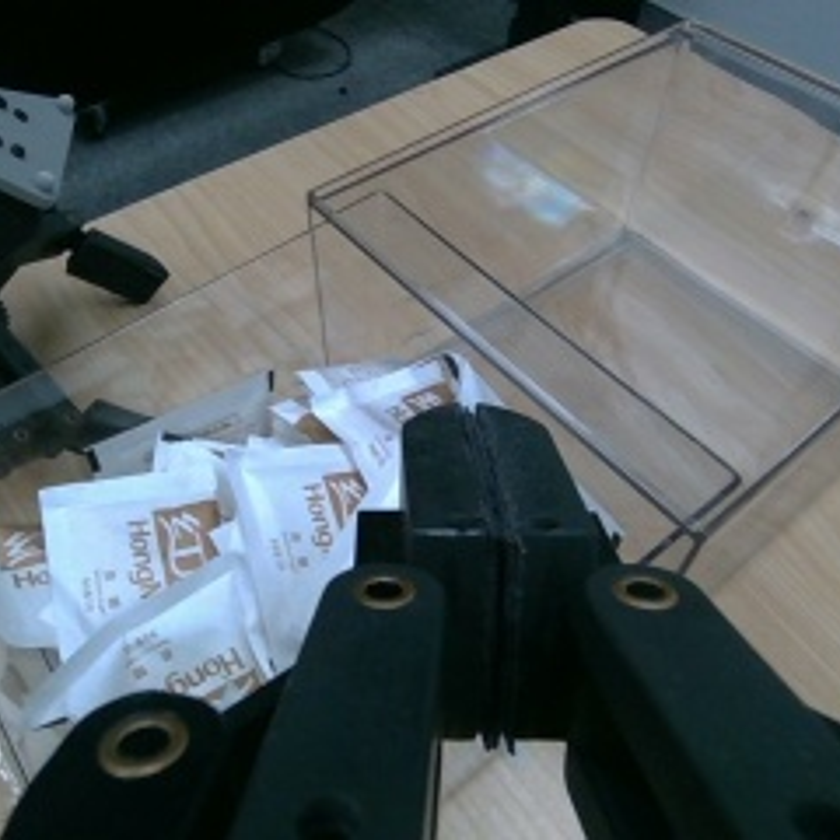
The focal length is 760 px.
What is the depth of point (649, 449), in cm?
18.6
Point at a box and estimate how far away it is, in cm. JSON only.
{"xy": [687, 243], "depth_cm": 37.3}
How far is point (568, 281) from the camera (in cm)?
37.3
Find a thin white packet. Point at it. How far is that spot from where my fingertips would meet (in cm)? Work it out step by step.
Where the fingertips would meet: at (461, 463), depth ~ 11.2 cm
Thin white packet: at (127, 526), depth ~ 21.8 cm
Ahead = object depth - fingertip depth = 21.8 - 11.2 = 10.6 cm
Right of the fingertips ~ -8.7 cm
Down from the fingertips ~ 2.4 cm
Distance = sqrt(ahead**2 + right**2 + down**2) = sqrt(10.6**2 + (-8.7)**2 + 2.4**2) = 13.9 cm
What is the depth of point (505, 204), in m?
0.315
